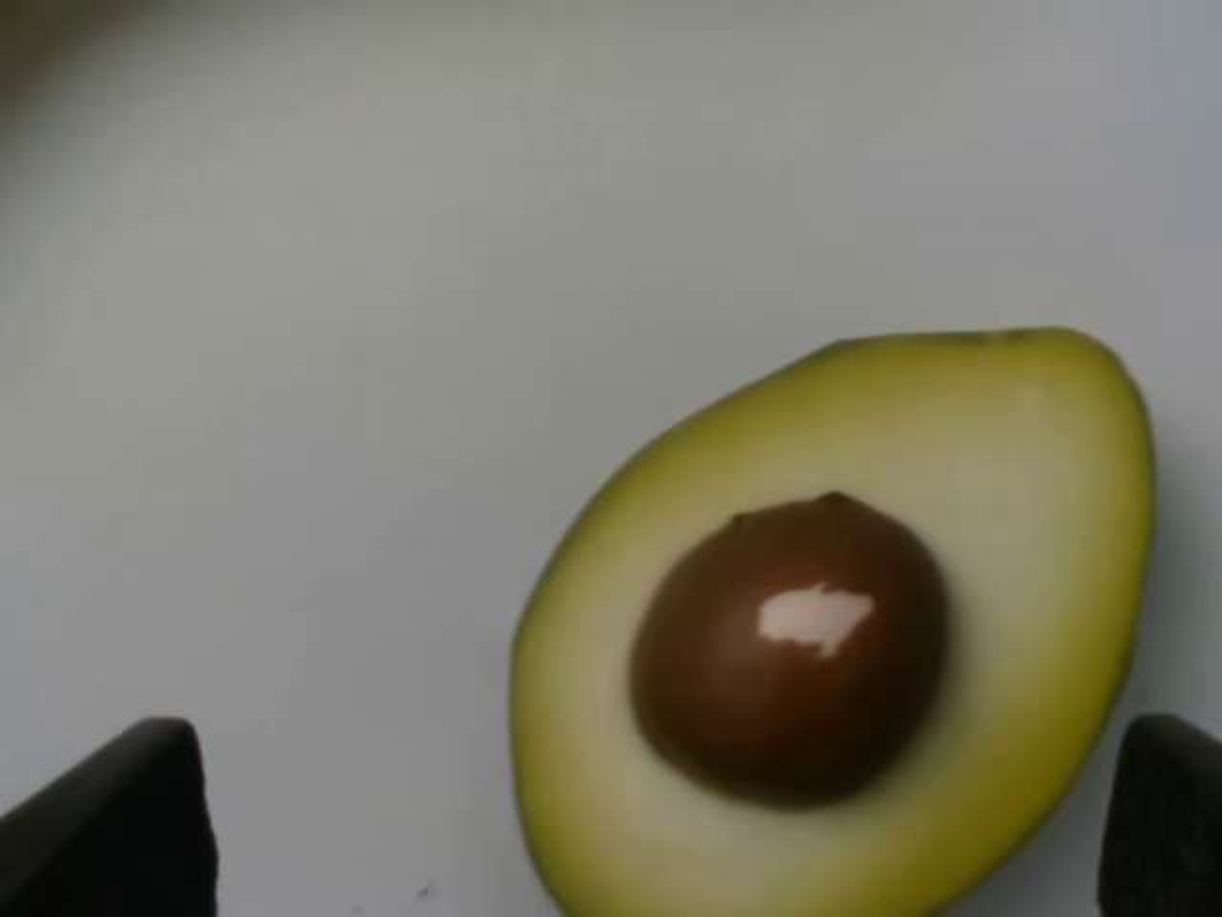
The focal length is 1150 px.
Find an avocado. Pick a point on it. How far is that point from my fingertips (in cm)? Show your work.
Where the fingertips would meet: pixel (651, 761), depth ≈ 12.0 cm
Avocado: pixel (825, 640), depth ≈ 12.8 cm
Forward = object depth − fingertip depth = 12.8 − 12.0 = 0.8 cm
Right of the fingertips ≈ 2.0 cm
Down from the fingertips ≈ -1.1 cm
Distance = √(forward² + right² + down²) = √(0.8² + 2.0² + (-1.1)²) = 2.4 cm
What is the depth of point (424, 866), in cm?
17.7
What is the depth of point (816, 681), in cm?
12.7
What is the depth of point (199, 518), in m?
0.172
